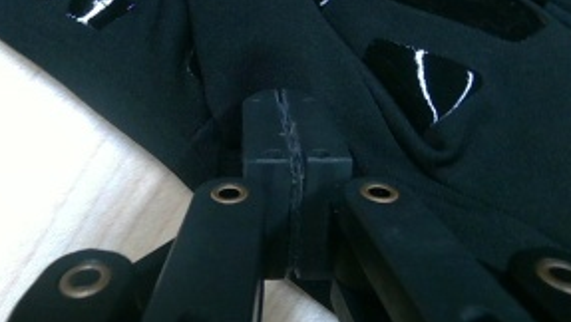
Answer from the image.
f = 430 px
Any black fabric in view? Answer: Yes.
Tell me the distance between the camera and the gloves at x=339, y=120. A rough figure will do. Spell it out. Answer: No gloves in this image.
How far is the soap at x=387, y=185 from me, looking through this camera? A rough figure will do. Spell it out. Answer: No soap in this image.
